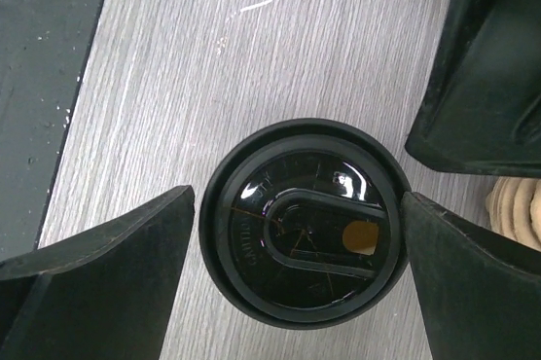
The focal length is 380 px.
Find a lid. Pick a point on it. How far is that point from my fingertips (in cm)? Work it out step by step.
Where the fingertips would meet: pixel (294, 201), depth ≈ 14.9 cm
Lid: pixel (302, 240), depth ≈ 14.6 cm
Forward = object depth - fingertip depth = 14.6 - 14.9 = -0.3 cm
Right of the fingertips ≈ 0.3 cm
Down from the fingertips ≈ 1.5 cm
Distance = sqrt(forward^2 + right^2 + down^2) = sqrt((-0.3)^2 + 0.3^2 + 1.5^2) = 1.6 cm
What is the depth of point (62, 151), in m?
0.26
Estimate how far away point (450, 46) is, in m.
0.08
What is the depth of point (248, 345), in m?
0.27
